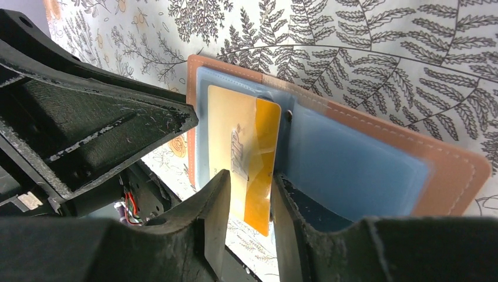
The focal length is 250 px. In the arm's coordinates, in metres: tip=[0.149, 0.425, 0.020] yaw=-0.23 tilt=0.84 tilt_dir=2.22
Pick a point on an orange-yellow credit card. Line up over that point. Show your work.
Orange-yellow credit card: at (242, 114)
Where the gripper would land: (253, 173)
Error right in the picture ≈ -0.008 m
Error up in the picture ≈ 0.035 m
Picture right, in the arm's axes = (cos(yaw), sin(yaw)) = (cos(-0.23), sin(-0.23)) = (0.974, -0.228)
Picture up, in the arm's axes = (-sin(yaw), cos(yaw)) = (0.228, 0.974)
Move = error right × picture right + error up × picture up = -0.008 × (0.974, -0.228) + 0.035 × (0.228, 0.974) = (0.000, 0.036) m
Target = tip + move = (0.149, 0.425) + (0.000, 0.036) = (0.149, 0.461) m
Distance to move = √(0.000² + 0.036²) = 0.036 m
Lined up to begin with (within 0.02 m)? 0.036 ≥ 0.02, so no
